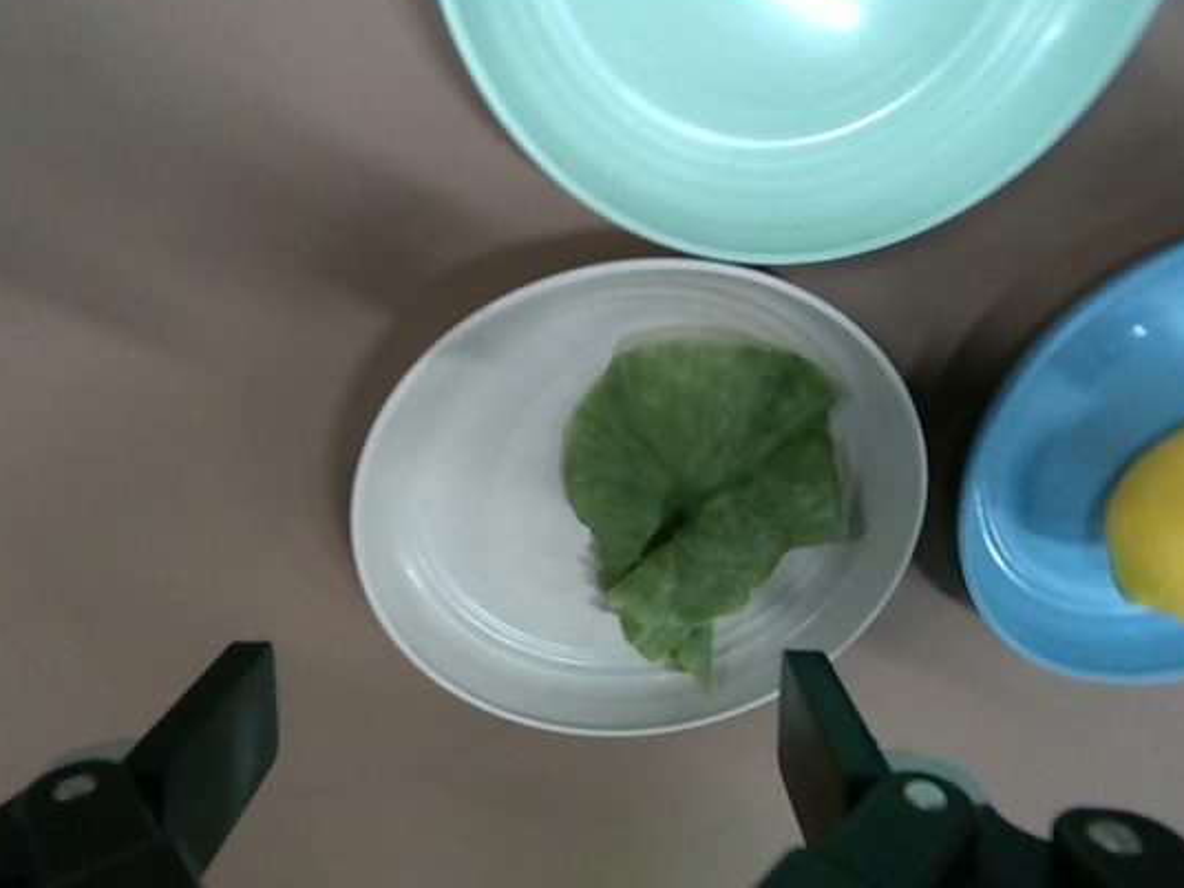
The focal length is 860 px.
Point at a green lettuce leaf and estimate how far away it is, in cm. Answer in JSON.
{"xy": [696, 451], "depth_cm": 29.0}
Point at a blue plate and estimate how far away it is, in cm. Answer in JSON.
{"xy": [1174, 345], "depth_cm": 30.1}
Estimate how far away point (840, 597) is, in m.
0.33
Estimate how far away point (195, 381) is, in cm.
28.0
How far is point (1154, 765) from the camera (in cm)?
41.1
